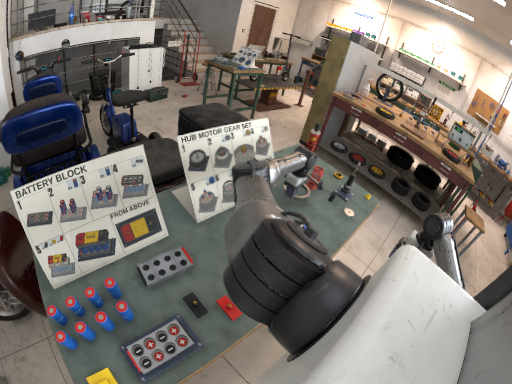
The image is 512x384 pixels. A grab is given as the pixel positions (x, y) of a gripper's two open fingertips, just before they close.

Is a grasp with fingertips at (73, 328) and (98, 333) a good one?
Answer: Yes

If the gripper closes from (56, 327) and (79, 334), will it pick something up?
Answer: No

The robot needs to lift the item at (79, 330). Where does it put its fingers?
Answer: [[80, 339], [90, 323]]

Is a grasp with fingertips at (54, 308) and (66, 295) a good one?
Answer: No

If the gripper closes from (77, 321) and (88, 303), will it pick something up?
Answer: No

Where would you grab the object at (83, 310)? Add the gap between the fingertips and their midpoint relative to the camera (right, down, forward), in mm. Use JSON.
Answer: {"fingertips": [[69, 313], [81, 299]], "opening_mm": 53, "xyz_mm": [-464, 294, 438]}

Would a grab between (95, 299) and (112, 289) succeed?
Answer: No

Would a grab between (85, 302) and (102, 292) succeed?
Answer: Yes

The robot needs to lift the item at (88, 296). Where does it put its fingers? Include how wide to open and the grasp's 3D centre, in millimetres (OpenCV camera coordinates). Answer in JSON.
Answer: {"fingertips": [[86, 303], [100, 291]], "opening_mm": 53, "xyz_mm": [-420, 274, 476]}

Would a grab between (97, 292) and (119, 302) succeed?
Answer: No

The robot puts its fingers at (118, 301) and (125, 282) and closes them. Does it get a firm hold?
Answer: No

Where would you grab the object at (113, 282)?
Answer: [[105, 292], [121, 283]]

